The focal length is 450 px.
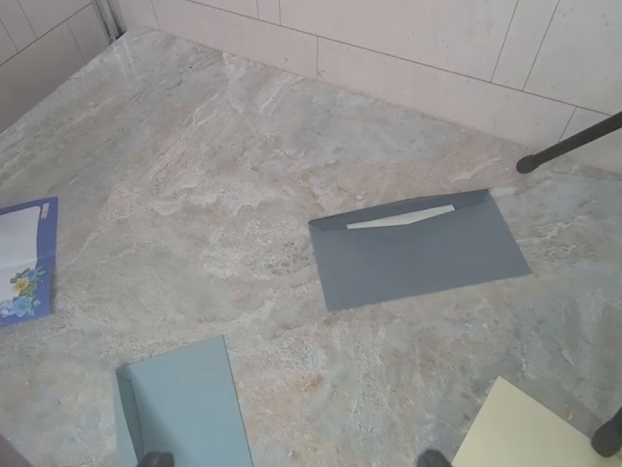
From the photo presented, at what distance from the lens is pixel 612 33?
46.6 cm

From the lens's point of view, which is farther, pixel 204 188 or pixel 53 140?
pixel 53 140

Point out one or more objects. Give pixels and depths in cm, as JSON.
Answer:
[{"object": "teal envelope", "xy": [197, 455], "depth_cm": 40.3}]

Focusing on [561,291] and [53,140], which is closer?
[561,291]

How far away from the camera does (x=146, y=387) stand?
43.5 centimetres

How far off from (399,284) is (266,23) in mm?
408

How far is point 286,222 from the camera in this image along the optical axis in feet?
1.771

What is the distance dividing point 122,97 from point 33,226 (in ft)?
0.773

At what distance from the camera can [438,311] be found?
0.475 meters

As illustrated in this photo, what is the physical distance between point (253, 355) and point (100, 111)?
0.435m

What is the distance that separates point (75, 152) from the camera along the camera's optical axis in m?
0.610

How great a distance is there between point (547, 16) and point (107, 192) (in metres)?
0.547

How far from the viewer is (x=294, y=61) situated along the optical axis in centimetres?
67.9

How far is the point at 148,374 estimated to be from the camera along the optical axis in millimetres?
442

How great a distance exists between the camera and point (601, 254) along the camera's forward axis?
50.7 cm

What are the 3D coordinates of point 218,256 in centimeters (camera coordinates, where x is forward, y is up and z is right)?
(51.7, -2.4, -10.9)

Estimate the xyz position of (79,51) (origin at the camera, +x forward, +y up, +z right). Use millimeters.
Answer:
(754, 295, -406)

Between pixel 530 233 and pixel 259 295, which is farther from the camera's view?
pixel 530 233
